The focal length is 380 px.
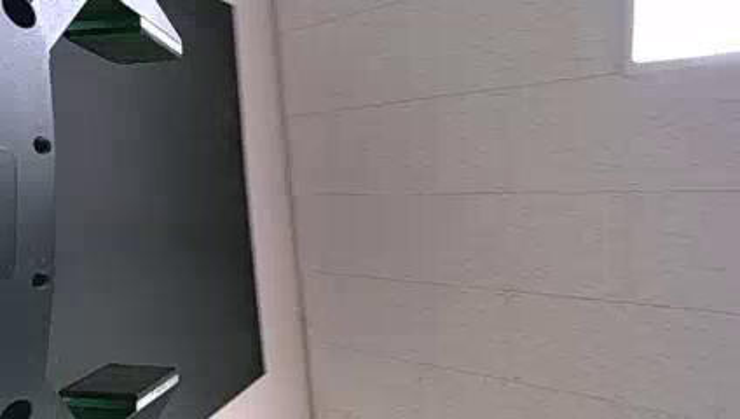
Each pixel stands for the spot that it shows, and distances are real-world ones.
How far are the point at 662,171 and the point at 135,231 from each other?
1291mm

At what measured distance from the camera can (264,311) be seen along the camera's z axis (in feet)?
4.372

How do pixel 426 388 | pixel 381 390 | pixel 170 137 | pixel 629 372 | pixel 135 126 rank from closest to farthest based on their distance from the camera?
pixel 135 126
pixel 170 137
pixel 629 372
pixel 426 388
pixel 381 390

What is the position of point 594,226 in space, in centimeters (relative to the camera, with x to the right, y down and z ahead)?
(60.5, 3.7, 100.7)

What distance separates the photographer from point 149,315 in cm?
93.1

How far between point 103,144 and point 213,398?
0.777 meters

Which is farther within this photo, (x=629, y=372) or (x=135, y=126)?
(x=629, y=372)

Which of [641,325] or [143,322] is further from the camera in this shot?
[641,325]

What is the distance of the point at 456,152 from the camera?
114.2 cm

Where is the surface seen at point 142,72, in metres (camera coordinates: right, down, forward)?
(-0.541, -0.334, 0.891)

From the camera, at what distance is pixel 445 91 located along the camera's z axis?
112.6cm

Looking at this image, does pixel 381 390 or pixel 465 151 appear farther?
pixel 381 390

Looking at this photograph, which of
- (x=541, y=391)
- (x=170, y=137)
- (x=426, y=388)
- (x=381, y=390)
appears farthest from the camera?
(x=381, y=390)

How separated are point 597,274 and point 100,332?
124.4 centimetres

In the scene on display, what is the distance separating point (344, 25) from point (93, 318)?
108.1 cm

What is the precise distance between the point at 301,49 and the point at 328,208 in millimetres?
571

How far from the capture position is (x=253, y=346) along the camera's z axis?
126.2cm

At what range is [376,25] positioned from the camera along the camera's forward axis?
1186 millimetres

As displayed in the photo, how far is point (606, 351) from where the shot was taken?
41.13 inches

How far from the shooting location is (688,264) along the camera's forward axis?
928 millimetres

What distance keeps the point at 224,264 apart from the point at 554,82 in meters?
1.064

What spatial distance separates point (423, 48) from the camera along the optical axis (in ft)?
3.720

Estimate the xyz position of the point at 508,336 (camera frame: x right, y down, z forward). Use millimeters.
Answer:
(432, 383, 1161)
